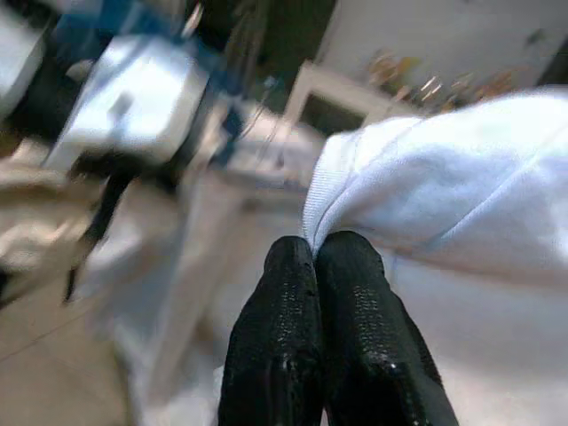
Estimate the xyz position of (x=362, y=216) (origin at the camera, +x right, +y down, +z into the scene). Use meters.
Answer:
(0.020, 0.002, 0.091)

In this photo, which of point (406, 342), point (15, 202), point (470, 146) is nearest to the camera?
point (406, 342)

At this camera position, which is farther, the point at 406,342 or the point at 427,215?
the point at 427,215

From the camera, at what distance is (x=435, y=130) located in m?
0.083

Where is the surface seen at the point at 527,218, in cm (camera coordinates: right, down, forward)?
(5.7, 0.2, 8.3)

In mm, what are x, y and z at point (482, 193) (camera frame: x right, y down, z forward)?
(47, -3, 84)

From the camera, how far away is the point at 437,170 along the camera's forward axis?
85 millimetres

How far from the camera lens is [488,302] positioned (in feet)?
0.328

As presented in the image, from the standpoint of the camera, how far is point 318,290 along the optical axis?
7.8 cm

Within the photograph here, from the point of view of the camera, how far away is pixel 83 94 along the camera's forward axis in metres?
0.131

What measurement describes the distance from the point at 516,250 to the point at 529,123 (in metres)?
0.031

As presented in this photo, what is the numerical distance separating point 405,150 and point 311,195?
0.083 feet

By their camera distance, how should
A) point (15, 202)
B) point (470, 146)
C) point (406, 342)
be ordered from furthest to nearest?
point (15, 202)
point (470, 146)
point (406, 342)

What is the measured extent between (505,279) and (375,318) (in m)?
0.057

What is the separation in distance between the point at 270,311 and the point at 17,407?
104.9cm

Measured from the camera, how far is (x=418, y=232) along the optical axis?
0.093m

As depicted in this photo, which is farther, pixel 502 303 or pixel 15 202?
pixel 15 202

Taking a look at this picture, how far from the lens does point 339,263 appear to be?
78 mm

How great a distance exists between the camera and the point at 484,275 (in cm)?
9.9

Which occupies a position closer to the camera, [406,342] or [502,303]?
[406,342]

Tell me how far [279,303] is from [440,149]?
51 mm

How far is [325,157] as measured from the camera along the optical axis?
9.9cm
